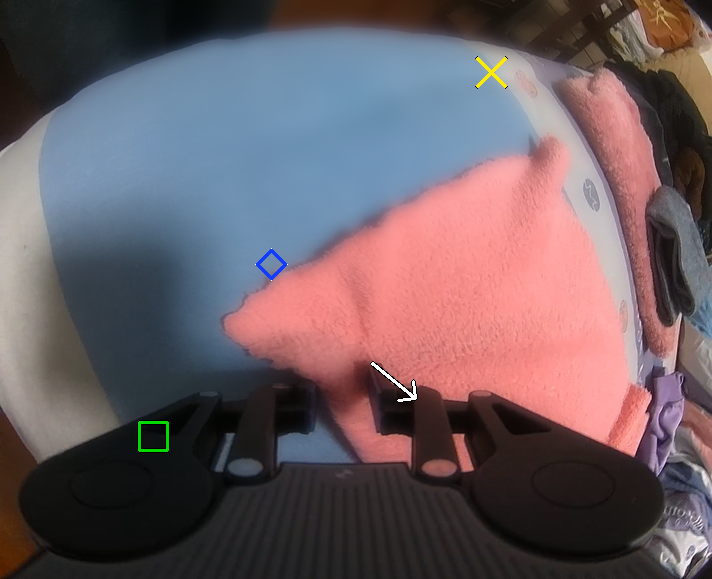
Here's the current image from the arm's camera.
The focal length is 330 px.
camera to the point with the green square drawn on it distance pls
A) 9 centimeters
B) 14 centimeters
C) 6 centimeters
C) 6 centimeters
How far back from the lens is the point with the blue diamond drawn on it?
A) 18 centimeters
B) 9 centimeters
A) 18 centimeters
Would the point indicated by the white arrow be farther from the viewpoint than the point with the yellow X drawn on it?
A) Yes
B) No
B) No
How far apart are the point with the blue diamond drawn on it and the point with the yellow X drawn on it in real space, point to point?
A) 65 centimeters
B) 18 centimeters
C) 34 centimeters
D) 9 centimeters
C) 34 centimeters
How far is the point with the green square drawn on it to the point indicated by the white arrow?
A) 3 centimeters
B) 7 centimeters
B) 7 centimeters
